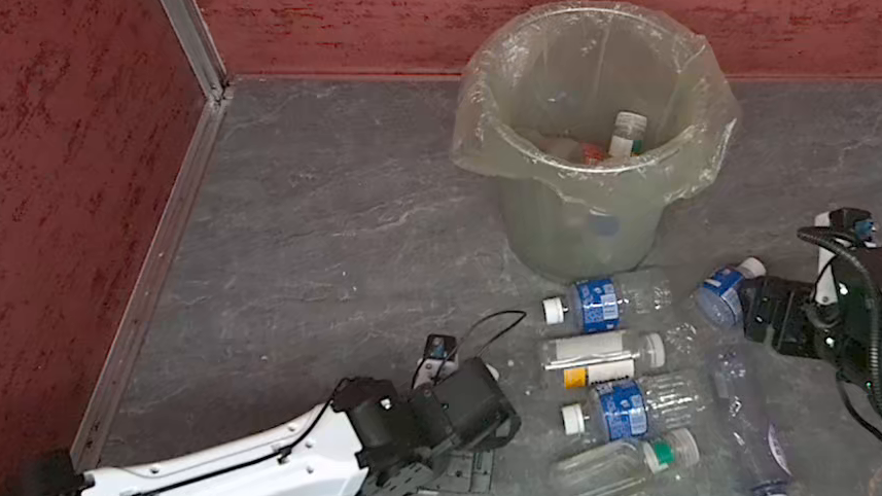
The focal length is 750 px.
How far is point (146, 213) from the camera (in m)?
1.089
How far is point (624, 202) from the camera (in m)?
0.811
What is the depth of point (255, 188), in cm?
110.5
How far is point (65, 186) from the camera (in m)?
0.891
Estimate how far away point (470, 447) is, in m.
0.661
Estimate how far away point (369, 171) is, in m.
1.126
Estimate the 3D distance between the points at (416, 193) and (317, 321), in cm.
23.0
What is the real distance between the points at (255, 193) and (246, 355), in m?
0.252
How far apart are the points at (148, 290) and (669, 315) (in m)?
0.723
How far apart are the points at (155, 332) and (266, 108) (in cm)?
39.4
